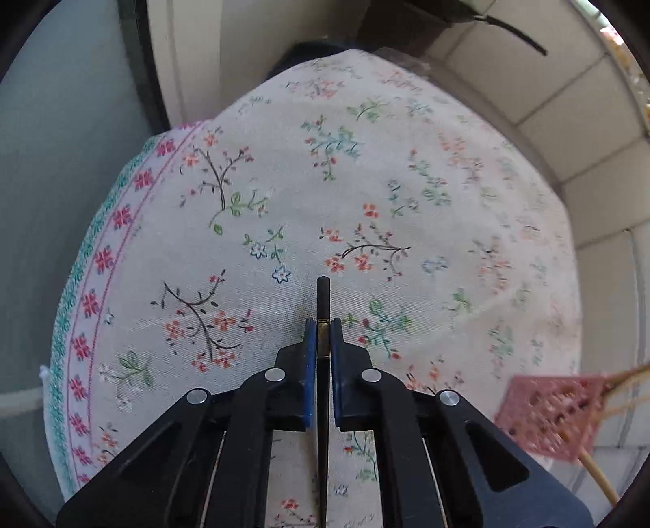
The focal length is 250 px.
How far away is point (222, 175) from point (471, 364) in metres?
0.24

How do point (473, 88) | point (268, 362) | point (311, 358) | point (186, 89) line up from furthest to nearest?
1. point (473, 88)
2. point (186, 89)
3. point (268, 362)
4. point (311, 358)

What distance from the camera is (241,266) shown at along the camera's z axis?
5.52 inches

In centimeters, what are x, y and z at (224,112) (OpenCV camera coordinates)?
(-8.1, -12.3, 16.2)

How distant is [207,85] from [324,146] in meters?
0.15

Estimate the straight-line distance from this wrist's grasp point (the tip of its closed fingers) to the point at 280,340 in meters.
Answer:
0.03

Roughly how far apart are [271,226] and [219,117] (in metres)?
0.10

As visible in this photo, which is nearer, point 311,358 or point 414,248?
point 311,358

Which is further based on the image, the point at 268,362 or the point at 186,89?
the point at 186,89

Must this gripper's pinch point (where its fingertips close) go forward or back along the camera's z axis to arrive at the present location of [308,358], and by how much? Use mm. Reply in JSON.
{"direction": "back", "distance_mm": 43}

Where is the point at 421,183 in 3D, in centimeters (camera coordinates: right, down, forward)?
(7.8, -6.6, 18.5)

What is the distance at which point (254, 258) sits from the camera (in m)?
0.14

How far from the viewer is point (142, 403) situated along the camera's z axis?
103 millimetres

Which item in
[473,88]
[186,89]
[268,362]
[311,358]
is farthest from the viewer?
[473,88]

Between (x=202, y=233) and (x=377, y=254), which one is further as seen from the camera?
(x=377, y=254)

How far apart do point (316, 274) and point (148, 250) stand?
10.7 centimetres

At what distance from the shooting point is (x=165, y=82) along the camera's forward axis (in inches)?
4.91

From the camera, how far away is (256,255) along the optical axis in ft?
0.47

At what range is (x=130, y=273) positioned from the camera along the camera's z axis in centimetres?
11.9

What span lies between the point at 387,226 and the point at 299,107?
0.12 metres

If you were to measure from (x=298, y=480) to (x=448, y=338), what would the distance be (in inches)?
5.77

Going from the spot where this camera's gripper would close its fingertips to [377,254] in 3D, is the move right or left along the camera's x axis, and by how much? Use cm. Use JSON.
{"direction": "right", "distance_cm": 3.5}

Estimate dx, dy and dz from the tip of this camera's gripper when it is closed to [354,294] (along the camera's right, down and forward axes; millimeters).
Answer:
(18, -17, 24)

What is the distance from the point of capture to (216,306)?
13.1 centimetres

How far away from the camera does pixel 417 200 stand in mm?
180

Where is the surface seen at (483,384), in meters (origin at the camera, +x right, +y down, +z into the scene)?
(0.139, 0.104, 0.169)

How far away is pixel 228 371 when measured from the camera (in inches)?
4.90
